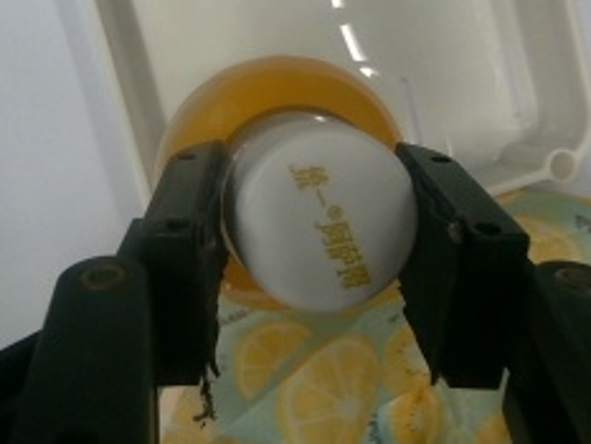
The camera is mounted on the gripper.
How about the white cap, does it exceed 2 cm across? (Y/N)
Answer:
Y
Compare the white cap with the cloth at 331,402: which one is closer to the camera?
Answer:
the white cap
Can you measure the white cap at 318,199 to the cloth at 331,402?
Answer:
about 12.7 cm
